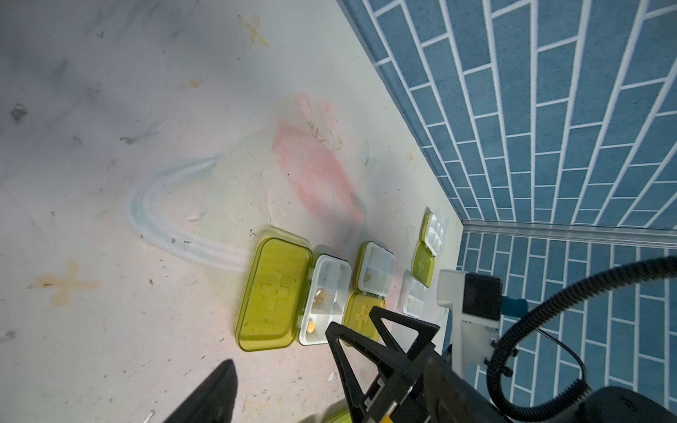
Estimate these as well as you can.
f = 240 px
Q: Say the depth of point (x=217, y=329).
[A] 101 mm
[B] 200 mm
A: [B] 200 mm
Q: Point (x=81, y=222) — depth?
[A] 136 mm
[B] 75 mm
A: [A] 136 mm
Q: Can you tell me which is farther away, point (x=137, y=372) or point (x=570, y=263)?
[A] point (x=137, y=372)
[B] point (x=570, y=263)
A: [B] point (x=570, y=263)
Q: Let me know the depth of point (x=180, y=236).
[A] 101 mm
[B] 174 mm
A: [B] 174 mm
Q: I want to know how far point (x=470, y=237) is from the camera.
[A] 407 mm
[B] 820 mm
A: [B] 820 mm
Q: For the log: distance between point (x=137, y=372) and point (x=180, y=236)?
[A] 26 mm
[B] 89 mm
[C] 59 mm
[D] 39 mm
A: [B] 89 mm
